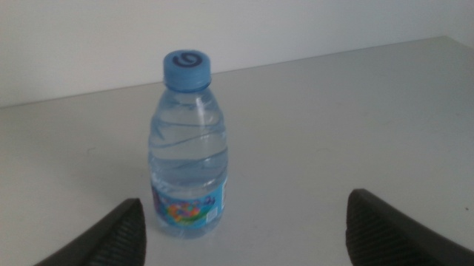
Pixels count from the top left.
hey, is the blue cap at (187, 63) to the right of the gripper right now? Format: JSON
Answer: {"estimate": false}
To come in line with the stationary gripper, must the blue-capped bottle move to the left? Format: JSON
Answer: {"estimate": false}
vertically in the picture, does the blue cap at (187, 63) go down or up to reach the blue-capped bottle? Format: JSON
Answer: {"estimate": "down"}
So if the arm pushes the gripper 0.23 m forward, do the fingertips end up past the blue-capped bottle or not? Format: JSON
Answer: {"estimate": true}
